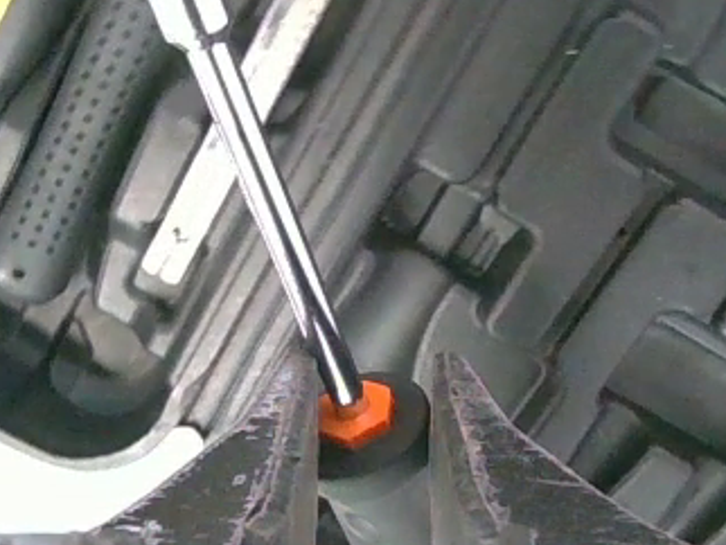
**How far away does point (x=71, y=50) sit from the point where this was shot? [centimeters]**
20.2 centimeters

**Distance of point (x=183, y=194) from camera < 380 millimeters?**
yes

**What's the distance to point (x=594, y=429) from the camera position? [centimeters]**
22.0 centimeters

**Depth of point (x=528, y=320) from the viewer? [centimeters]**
20.8 centimeters

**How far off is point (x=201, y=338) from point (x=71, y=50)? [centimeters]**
7.3 centimeters

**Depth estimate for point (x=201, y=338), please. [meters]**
0.211 meters

